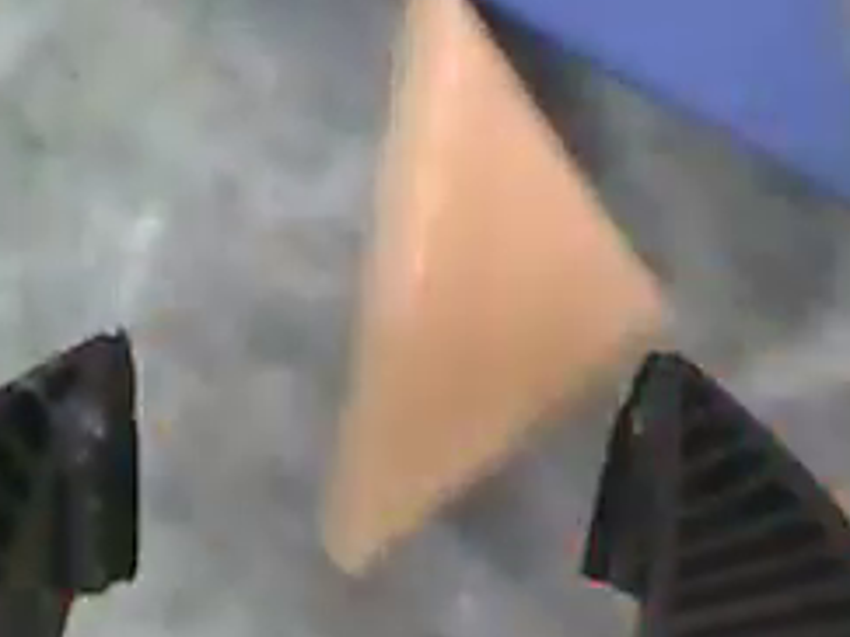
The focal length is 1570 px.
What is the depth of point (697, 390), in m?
0.118
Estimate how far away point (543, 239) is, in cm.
12.5
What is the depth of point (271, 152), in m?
0.131
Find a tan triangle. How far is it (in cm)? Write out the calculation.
Pixel: (512, 295)
Edge pixels: (370, 270), (664, 316)
Apparent size = sqrt((664 - 370)^2 + (316 - 270)^2) = 298 px
Physical size: about 2.4 cm
Distance from the camera = focal length * physical size / apparent size = 1570 * 2.4 / 298 = 12.6 cm
